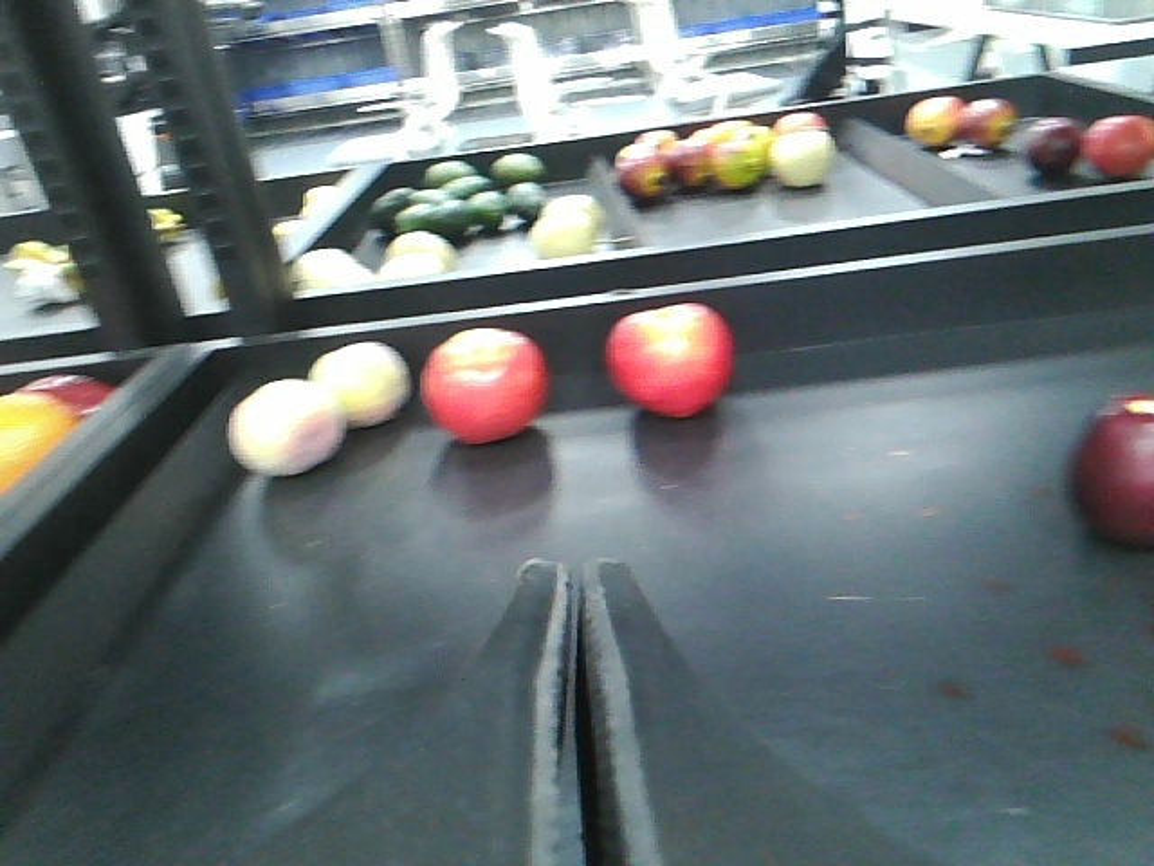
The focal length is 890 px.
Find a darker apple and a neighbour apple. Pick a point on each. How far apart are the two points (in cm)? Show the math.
Darker apple: pixel (1122, 475), depth ≈ 49.7 cm
Neighbour apple: pixel (485, 383), depth ≈ 70.8 cm
Offset across the image ≈ 37.7 cm
Depth offset = 70.8 − 49.7 = 21.1 cm
Total distance = √(offset across the image² + depth offset²) = √(37.7² + 21.1²) = 43.2 cm
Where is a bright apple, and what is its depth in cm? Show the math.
Position in the image: (668, 356)
Edges: (606, 360), (732, 360)
Apparent size = 732 − 606 = 126 px
Real size ≈ 10.4 cm
Distance = focal length × real size / apparent size = 890 × 10.4 / 126 = 73.5 cm
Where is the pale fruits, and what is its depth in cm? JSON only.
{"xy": [287, 424], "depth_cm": 71.3}
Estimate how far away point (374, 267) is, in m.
1.241
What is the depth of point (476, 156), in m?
1.589
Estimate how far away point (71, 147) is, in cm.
82.1
